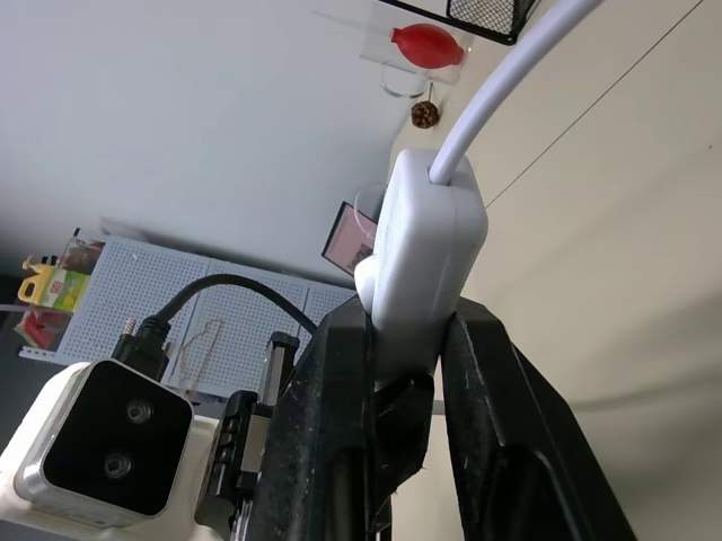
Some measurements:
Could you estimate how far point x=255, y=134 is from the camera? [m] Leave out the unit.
0.928
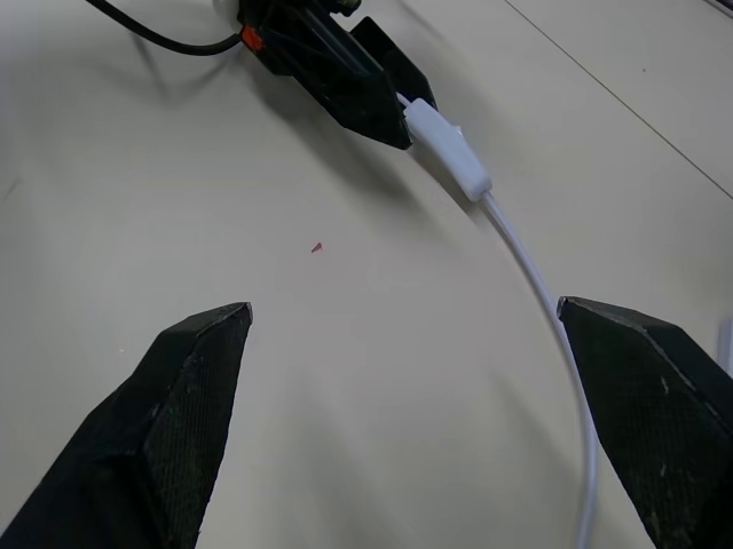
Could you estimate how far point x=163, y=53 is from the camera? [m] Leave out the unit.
0.266
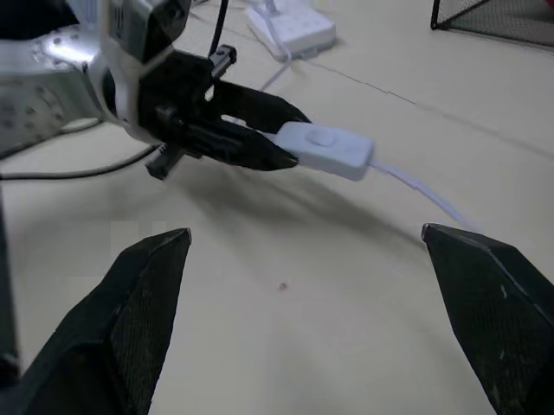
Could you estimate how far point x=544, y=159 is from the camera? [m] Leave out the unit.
0.259
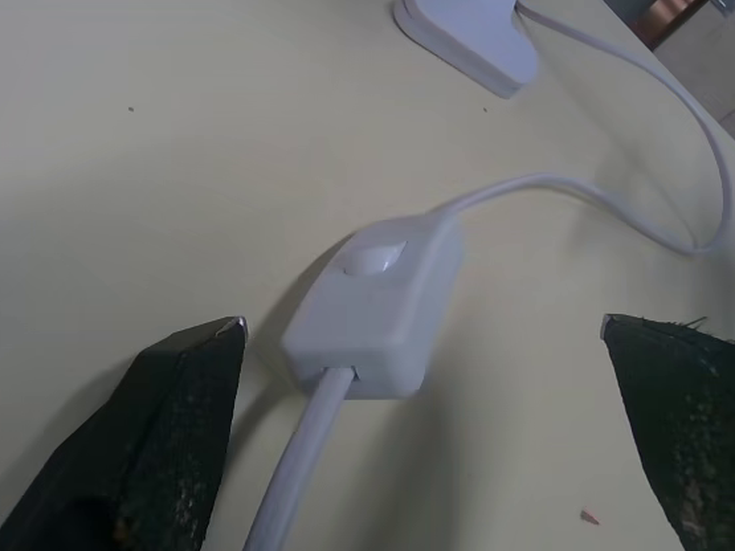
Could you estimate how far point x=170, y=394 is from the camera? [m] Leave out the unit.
0.068
